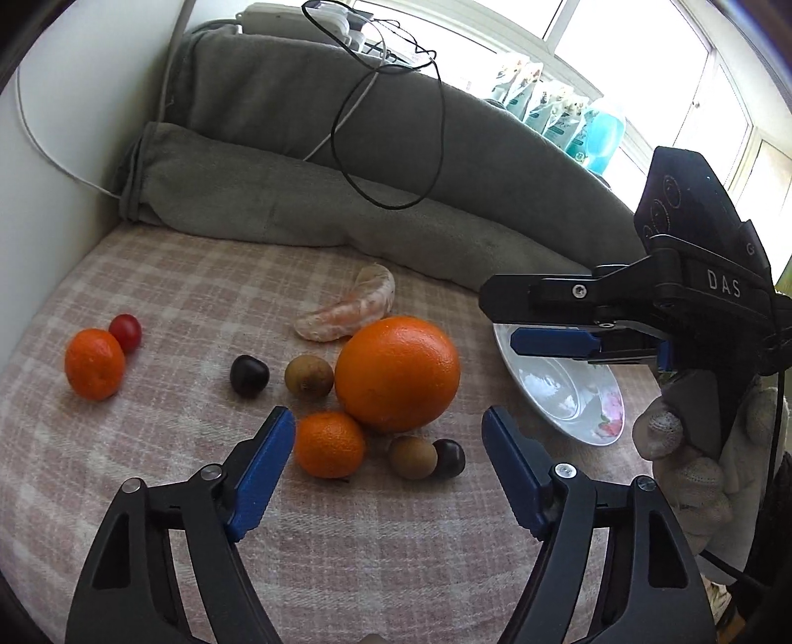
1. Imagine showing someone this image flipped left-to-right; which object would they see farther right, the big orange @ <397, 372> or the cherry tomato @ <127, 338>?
The cherry tomato
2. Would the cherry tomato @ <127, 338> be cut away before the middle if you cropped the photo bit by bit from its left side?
Yes
